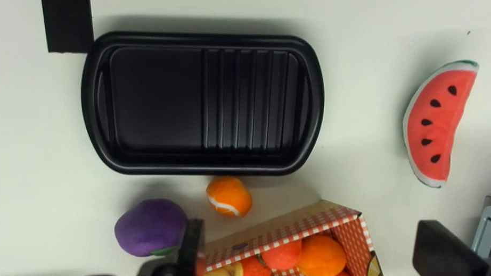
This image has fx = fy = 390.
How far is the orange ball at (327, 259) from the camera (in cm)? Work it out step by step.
True span ≈ 5.5 cm
Edge pixels: (301, 254), (346, 264)
Span in the image = sqrt((346 - 301)^2 + (264 - 254)^2) = 46 px
Distance from the camera = focal length * true span / span in the image = 390 * 5.5 / 46 = 46.6 cm
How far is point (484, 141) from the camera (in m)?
0.471
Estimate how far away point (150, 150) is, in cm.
45.6
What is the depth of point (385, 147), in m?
0.469
